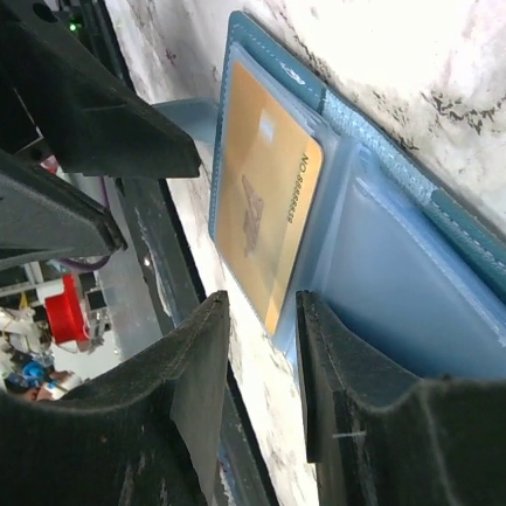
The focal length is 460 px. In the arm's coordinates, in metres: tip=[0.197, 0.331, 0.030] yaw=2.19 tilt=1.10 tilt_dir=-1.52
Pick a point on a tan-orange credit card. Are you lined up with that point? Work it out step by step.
Tan-orange credit card: pixel (272, 159)
Where the gripper would land if it went straight down: (289, 294)
Offset right in the image ≈ -0.005 m
Offset up in the image ≈ 0.044 m
Image right, in the arm's axes = (cos(yaw), sin(yaw)) = (cos(2.19), sin(2.19)) = (-0.580, 0.814)
Image up, in the arm's axes = (-sin(yaw), cos(yaw)) = (-0.814, -0.580)
Move = offset right · image right + offset up · image up = -0.005 · (-0.580, 0.814) + 0.044 · (-0.814, -0.580) = (-0.033, -0.030) m
Target = tip + move = (0.197, 0.331) + (-0.033, -0.030) = (0.164, 0.301) m
Distance to move = √((-0.033)² + (-0.030)²) = 0.045 m
Lined up (within 0.02 m)? 0.045 ≥ 0.02, so no
